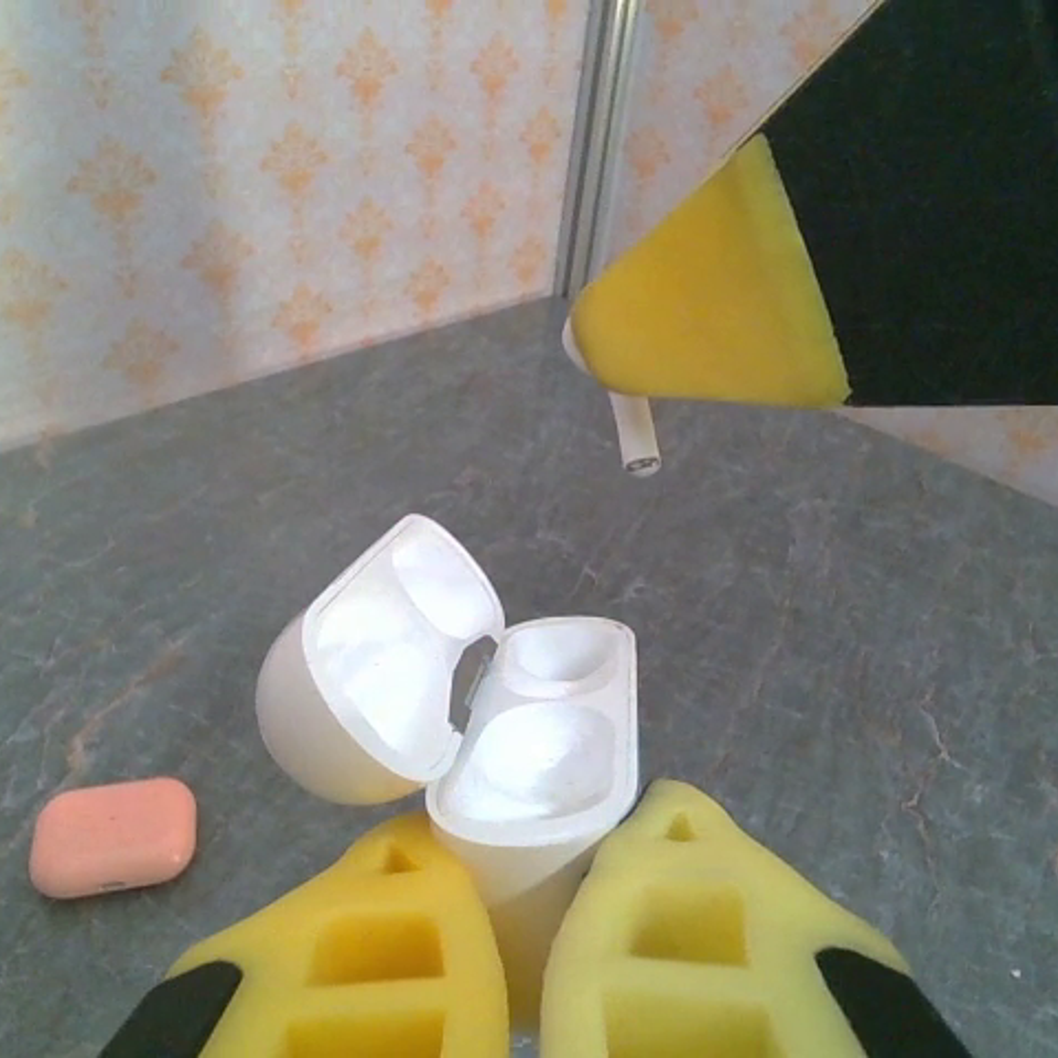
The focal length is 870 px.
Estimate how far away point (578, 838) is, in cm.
7.8
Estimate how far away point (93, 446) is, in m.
0.598
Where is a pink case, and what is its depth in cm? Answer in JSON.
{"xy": [122, 836], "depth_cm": 33.5}
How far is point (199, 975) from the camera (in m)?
0.061
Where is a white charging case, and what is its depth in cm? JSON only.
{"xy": [534, 783], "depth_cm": 9.0}
